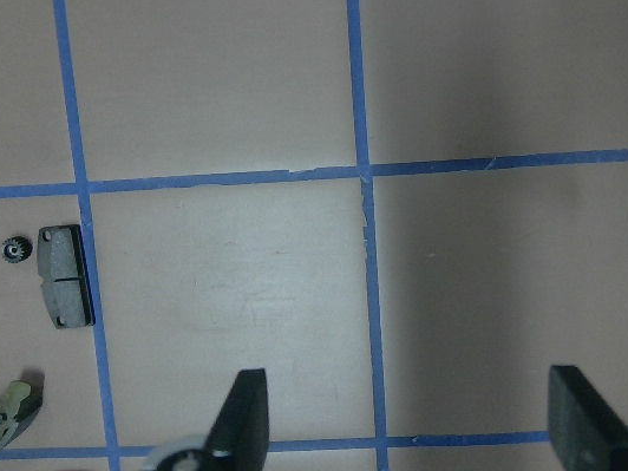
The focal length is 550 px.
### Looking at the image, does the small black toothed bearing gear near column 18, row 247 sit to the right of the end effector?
No.

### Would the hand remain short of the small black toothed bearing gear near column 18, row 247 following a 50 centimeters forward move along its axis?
No.

